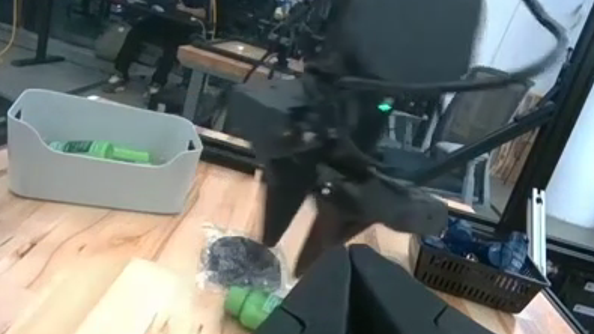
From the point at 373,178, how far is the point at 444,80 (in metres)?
0.072

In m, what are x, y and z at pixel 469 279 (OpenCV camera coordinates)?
(0.198, 0.128, 0.549)

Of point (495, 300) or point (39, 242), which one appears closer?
point (39, 242)

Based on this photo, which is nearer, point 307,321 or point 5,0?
point 307,321

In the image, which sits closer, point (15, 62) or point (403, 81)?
point (403, 81)

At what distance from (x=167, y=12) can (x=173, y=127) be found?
343.5 cm

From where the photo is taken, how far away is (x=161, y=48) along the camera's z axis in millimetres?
3818

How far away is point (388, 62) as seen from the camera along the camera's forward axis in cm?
24.3

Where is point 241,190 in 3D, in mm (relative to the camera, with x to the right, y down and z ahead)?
(-78, 33, 694)

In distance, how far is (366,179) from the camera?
0.289m

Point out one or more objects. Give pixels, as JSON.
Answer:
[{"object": "tabletop", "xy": [403, 248]}]

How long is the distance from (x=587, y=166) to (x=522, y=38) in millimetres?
1064

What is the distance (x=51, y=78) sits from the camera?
3.666 m

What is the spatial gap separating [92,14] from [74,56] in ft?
1.240

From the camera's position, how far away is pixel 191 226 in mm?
545

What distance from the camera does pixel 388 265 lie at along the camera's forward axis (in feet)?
0.302

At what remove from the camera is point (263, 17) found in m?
3.816

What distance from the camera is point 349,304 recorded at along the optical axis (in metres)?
0.080
